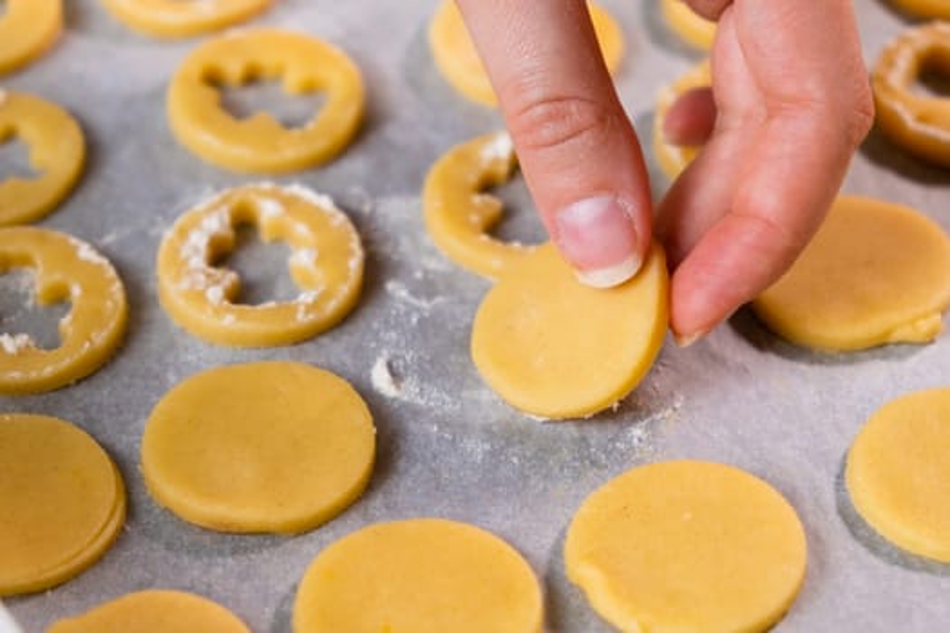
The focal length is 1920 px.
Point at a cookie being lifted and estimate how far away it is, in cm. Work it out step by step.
Location: (569, 335)
Opposite edges: (473, 359), (668, 311)
Size in pixels = sqrt((668 - 473)**2 + (359 - 311)**2) = 201 px
True size ~ 3.7 cm
Depth = focal length * true size / size in pixels = 1920 * 3.7 / 201 = 35.3 cm
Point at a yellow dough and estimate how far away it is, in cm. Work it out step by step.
Location: (259, 447)
Opposite edges: (142, 456), (375, 440)
Size in pixels = sqrt((375 - 142)**2 + (456 - 440)**2) = 234 px
True size ~ 4.3 cm
Depth = focal length * true size / size in pixels = 1920 * 4.3 / 234 = 35.3 cm
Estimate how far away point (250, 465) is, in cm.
34.6
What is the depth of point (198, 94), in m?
0.421
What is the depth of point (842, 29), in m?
0.335
